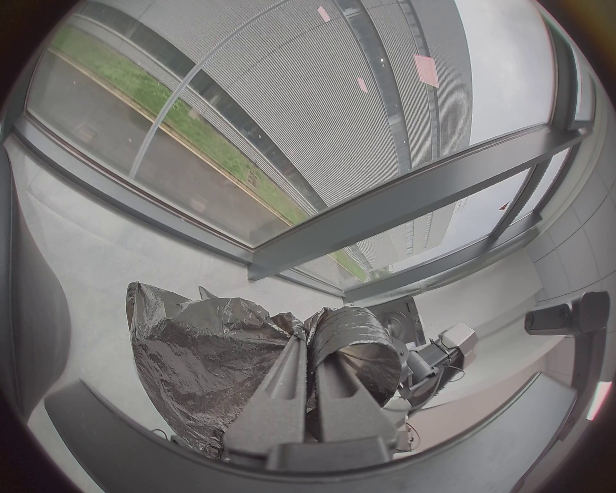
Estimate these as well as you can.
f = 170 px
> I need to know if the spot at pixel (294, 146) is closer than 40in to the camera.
yep
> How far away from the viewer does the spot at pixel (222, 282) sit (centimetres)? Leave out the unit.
67.6
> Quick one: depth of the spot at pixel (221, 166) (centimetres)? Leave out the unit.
47.5
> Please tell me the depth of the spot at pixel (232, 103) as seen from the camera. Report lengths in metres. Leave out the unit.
0.321
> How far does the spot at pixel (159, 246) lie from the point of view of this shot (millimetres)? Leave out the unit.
477
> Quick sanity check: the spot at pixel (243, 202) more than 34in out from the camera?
nope
